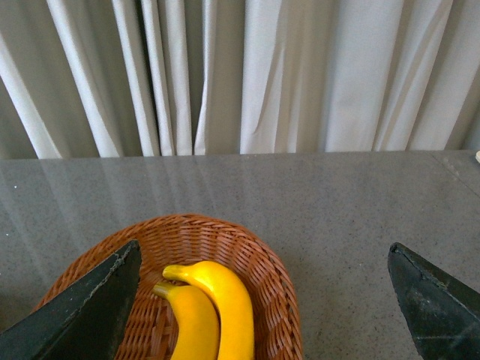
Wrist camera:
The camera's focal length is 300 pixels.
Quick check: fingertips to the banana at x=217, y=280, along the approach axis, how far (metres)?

Approximately 0.147 m

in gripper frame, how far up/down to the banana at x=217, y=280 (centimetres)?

Down by 17.9 cm

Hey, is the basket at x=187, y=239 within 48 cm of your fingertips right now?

Yes

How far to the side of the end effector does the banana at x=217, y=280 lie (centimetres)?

Left by 3.2 cm

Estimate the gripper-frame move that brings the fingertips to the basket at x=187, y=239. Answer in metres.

Left by 0.074 m; down by 0.180 m; forward by 0.215 m

